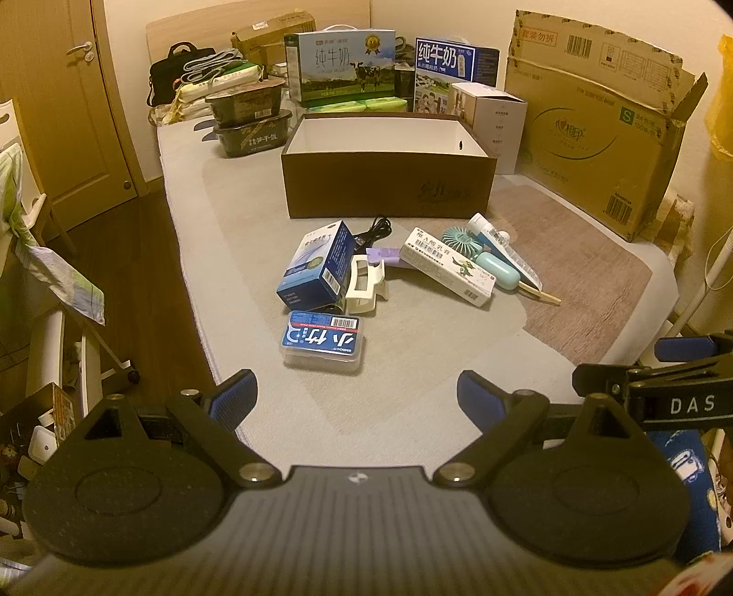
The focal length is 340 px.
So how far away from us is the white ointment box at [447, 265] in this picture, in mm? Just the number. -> 410
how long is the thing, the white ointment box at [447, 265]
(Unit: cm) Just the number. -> 12.8
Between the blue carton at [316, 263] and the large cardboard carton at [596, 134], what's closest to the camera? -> blue carton
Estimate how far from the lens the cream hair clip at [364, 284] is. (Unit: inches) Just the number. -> 17.0
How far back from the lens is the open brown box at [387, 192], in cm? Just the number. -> 52.9
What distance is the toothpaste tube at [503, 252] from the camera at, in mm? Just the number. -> 435
